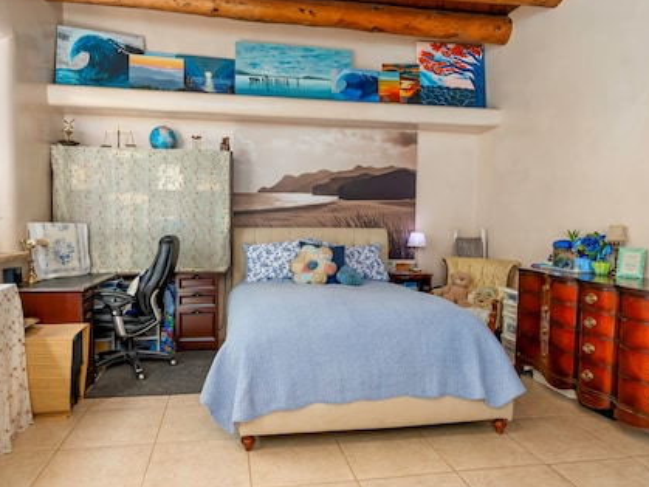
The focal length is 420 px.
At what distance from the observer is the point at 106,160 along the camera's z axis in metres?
4.01

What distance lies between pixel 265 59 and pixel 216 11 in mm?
718

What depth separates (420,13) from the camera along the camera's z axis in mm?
4412

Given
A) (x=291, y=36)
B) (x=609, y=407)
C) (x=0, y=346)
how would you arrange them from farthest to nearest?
1. (x=291, y=36)
2. (x=609, y=407)
3. (x=0, y=346)

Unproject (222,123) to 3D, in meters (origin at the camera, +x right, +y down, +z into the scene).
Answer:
(-1.14, -1.33, 4.61)

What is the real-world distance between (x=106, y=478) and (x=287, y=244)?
2.48m

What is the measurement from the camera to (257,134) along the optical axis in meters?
4.67

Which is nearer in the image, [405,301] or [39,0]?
[405,301]

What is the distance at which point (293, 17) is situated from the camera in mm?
4163

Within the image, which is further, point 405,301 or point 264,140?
point 264,140

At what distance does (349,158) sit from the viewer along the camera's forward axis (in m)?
4.92

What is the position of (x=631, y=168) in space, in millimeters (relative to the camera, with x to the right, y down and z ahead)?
(2272, -557, 3311)

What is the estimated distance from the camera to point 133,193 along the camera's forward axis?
13.4 feet

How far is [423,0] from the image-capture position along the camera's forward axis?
14.7ft

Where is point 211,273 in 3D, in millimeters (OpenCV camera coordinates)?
(-1171, 312, 4244)

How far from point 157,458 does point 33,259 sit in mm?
2221

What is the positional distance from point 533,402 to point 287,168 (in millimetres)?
3216

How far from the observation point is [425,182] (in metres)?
5.16

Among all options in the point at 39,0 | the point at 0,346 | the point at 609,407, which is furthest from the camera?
the point at 39,0

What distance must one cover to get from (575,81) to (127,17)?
4.40 metres

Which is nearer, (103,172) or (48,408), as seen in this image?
(48,408)

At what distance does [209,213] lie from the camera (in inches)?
167

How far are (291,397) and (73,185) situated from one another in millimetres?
3141
